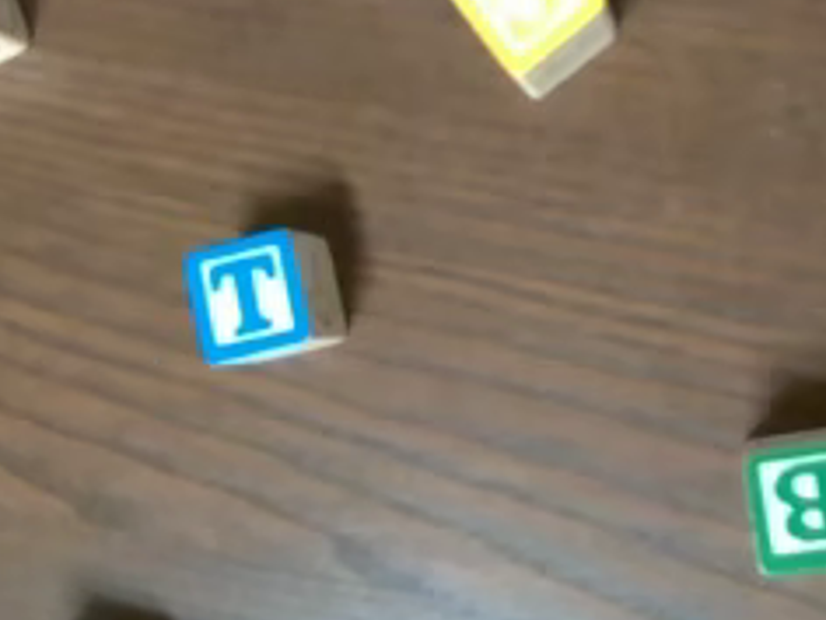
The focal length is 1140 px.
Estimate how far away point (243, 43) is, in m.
0.324
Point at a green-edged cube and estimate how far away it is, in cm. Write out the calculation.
Position in the image: (813, 499)
Edge pixels: (808, 437), (822, 569)
Size in pixels = sqrt((822 - 808)^2 + (569 - 437)^2) = 133 px
Real size: about 3.2 cm
Depth = focal length * real size / size in pixels = 1140 * 3.2 / 133 = 27.4 cm
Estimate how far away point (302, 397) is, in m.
0.324
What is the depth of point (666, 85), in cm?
30.5
